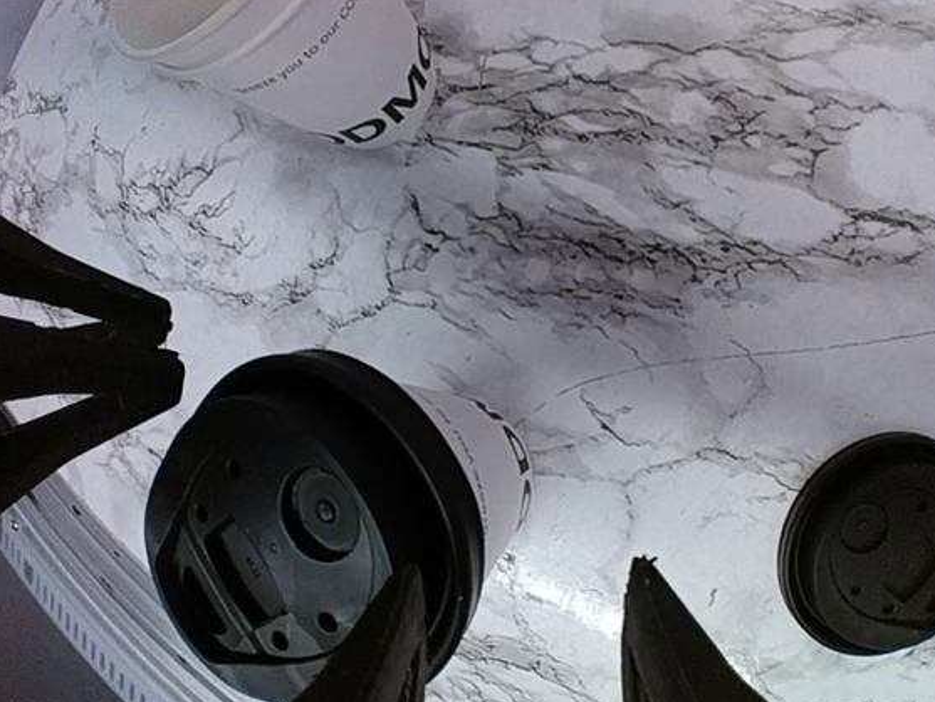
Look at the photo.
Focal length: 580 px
Would pushing the lidless white cup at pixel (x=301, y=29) toward the gripper mean moving it leftward in the camera's view? Answer in JSON.
=> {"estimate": "no"}
Which direction, as seen by the camera, would carry the lidless white cup toward the round black plastic lid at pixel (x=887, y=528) rather than away from it: left or right? Answer in JSON.
=> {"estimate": "right"}
Reading the camera's view from left to right, is the gripper reached before the round black plastic lid? Answer in JSON.
=> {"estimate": "yes"}
